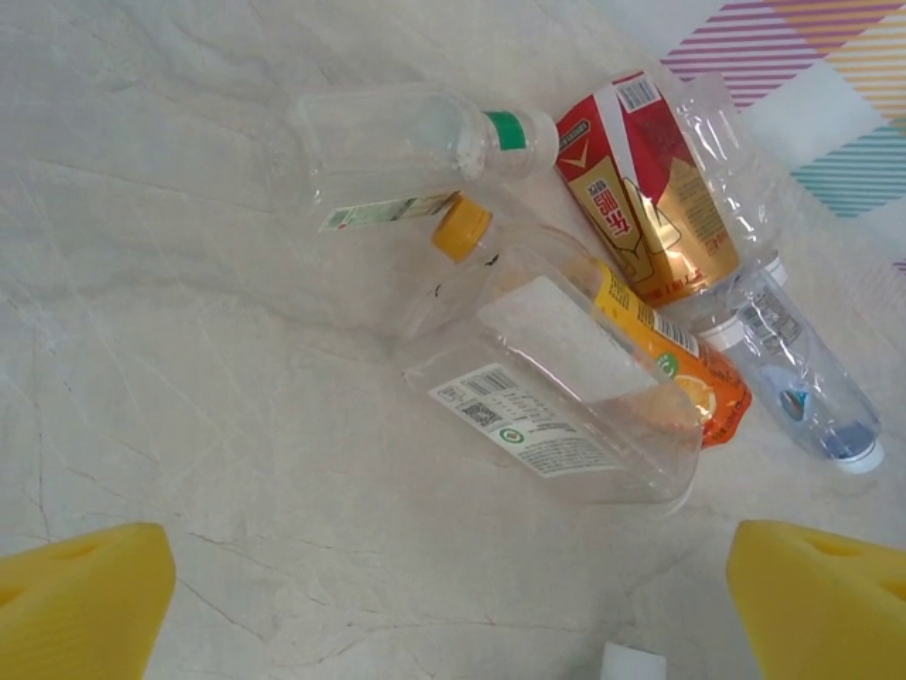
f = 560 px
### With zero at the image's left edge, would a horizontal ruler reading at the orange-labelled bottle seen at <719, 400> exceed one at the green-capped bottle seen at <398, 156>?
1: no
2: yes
2: yes

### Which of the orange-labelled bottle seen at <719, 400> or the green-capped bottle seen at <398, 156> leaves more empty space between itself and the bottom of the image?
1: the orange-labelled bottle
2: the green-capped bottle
2: the green-capped bottle

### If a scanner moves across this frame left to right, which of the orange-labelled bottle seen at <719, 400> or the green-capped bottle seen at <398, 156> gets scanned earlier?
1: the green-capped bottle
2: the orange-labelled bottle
1: the green-capped bottle

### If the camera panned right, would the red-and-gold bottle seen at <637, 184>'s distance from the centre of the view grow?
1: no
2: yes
1: no

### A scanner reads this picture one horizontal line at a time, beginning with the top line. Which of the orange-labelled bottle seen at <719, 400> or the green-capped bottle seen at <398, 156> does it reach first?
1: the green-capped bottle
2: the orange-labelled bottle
1: the green-capped bottle

